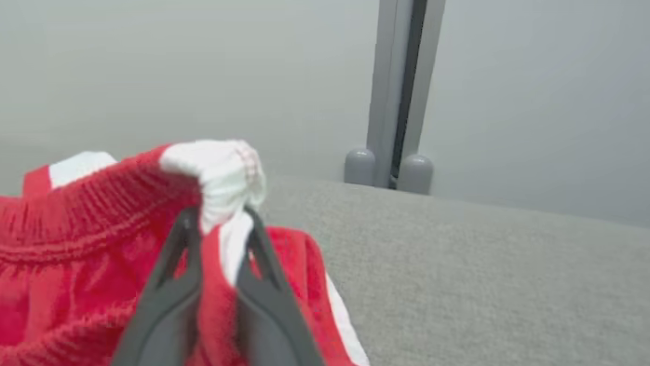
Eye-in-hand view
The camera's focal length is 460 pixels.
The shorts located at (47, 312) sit 11.7 cm from the camera.
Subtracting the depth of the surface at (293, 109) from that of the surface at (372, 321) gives -38.6 cm.
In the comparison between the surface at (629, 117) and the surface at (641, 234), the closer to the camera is the surface at (641, 234).
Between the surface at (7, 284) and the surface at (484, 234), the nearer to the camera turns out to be the surface at (7, 284).
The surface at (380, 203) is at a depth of 33.5 cm.
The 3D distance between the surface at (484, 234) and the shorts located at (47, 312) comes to 25.4 cm.
